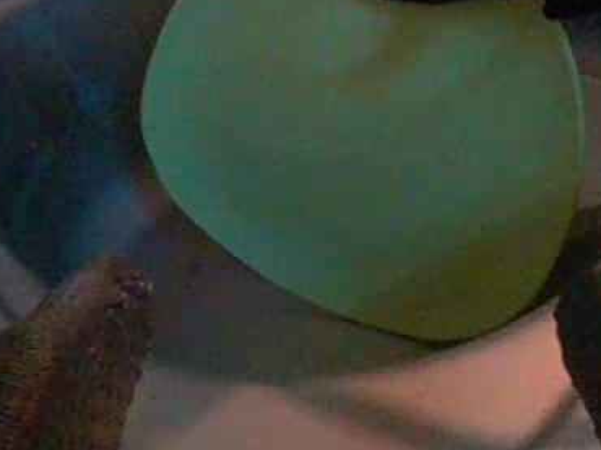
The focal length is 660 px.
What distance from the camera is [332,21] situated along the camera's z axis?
0.30 metres

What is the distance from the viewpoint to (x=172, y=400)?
6.44 inches

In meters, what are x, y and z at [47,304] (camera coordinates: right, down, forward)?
(-0.033, 0.010, 0.084)

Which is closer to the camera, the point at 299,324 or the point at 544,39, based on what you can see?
the point at 544,39

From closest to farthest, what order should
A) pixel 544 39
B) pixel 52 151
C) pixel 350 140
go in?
1. pixel 544 39
2. pixel 350 140
3. pixel 52 151

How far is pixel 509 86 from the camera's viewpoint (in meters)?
0.28

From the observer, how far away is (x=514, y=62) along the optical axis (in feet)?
0.89

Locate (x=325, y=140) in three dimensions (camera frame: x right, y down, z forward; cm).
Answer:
(1.2, -4.2, 33.2)

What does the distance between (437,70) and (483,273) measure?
97 millimetres

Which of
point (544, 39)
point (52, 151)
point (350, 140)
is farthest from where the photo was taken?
point (52, 151)

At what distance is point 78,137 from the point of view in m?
0.41

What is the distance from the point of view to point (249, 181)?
0.35 metres

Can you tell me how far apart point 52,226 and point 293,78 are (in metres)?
0.18

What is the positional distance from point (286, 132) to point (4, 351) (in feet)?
0.89

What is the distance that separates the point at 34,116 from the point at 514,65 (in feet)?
0.88

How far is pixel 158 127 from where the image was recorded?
0.35 meters

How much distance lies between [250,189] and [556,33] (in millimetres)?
171

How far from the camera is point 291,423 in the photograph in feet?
0.51

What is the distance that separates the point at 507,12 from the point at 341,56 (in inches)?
3.10

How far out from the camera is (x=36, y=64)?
15.02 inches

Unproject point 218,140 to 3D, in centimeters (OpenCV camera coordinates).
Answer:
(-4.4, -4.4, 34.8)

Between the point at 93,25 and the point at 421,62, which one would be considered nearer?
the point at 421,62

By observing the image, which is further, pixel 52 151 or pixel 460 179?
pixel 52 151
